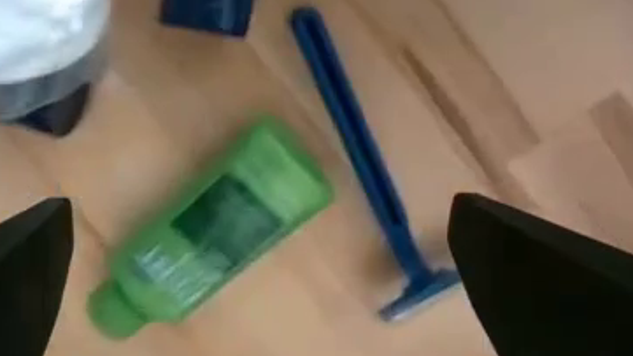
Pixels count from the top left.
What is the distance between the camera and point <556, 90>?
That's 208 millimetres.

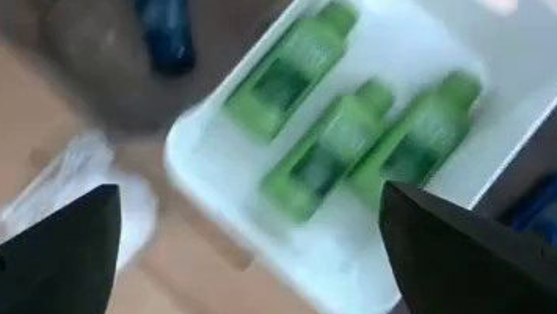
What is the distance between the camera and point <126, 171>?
That's 329 millimetres.

